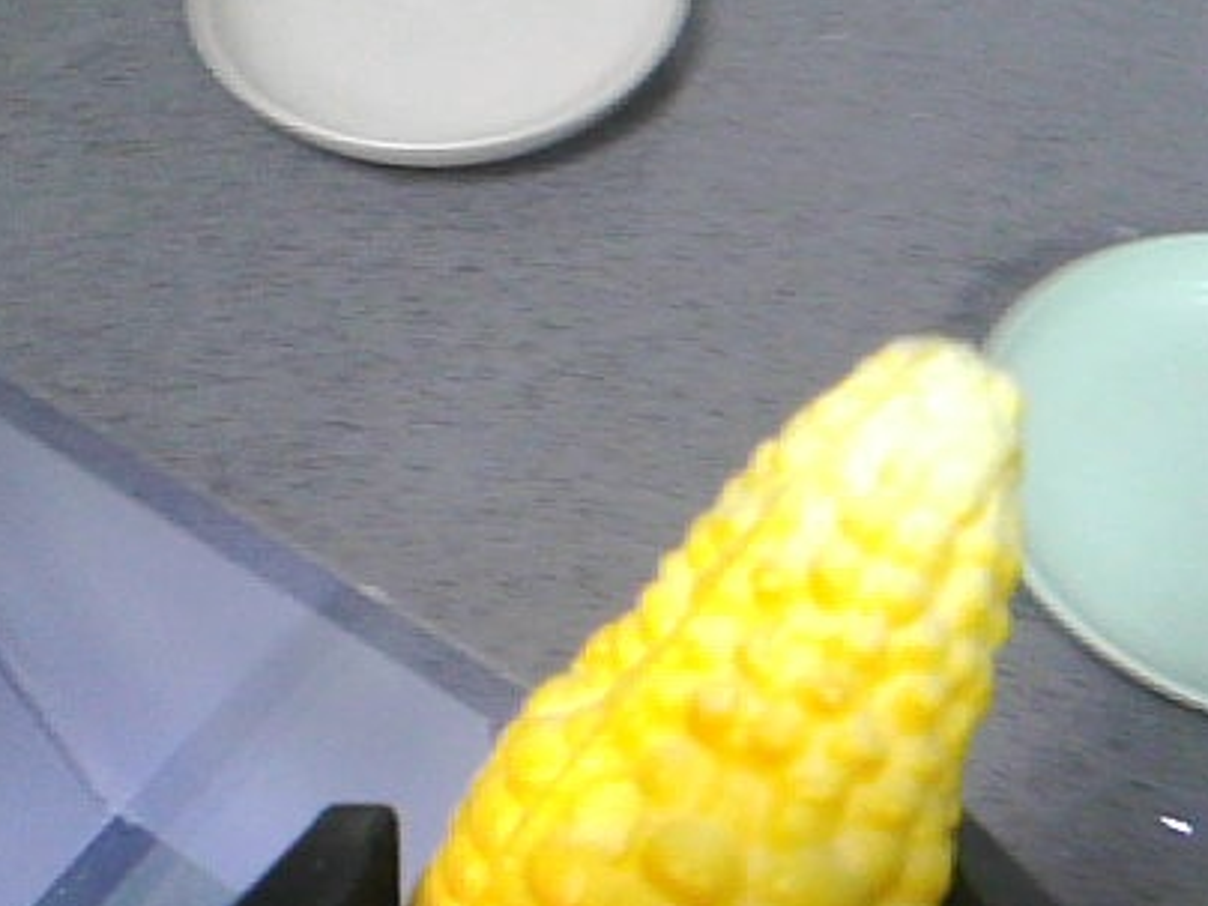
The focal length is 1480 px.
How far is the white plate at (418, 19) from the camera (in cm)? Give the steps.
Physical size ~ 20.1 cm
Edge pixels: (189, 19), (683, 19)
Size in the image = 683 - 189 = 494 px
Depth = focal length * physical size / size in the image = 1480 * 20.1 / 494 = 60.2 cm
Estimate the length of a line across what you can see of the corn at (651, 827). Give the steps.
Physical size ~ 3.5 cm
Edge pixels: (470, 790), (945, 888)
Size in the image = sqrt((945 - 470)**2 + (888 - 790)**2) = 485 px
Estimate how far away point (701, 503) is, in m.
0.50
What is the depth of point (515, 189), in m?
0.58
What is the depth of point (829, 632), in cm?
10.0
